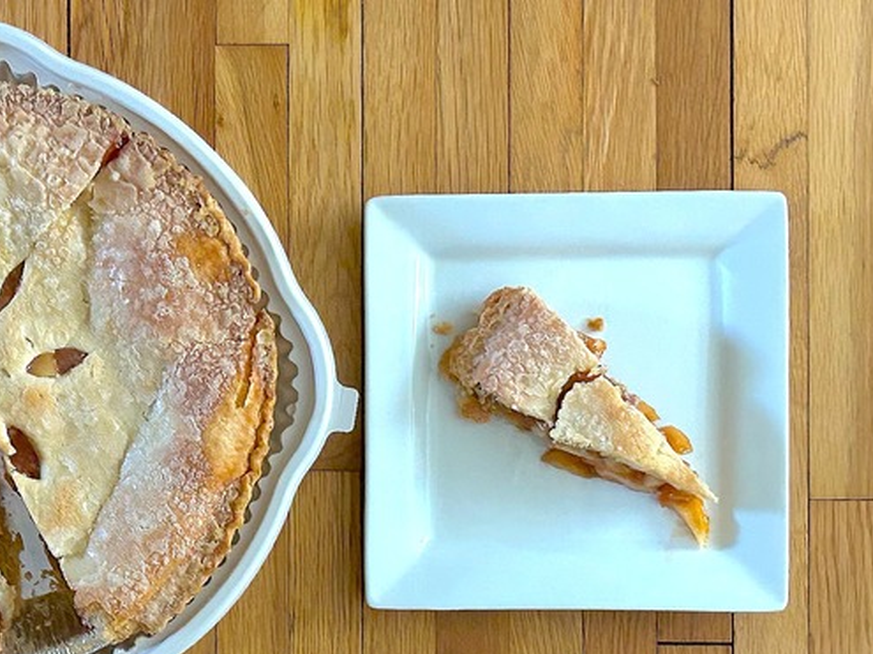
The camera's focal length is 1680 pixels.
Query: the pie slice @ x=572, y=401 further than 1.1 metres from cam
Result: no
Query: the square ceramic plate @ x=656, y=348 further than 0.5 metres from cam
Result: yes
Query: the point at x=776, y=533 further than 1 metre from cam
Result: no
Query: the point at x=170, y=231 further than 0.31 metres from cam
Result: yes
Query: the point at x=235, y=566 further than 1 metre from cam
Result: no
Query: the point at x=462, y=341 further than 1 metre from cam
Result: no
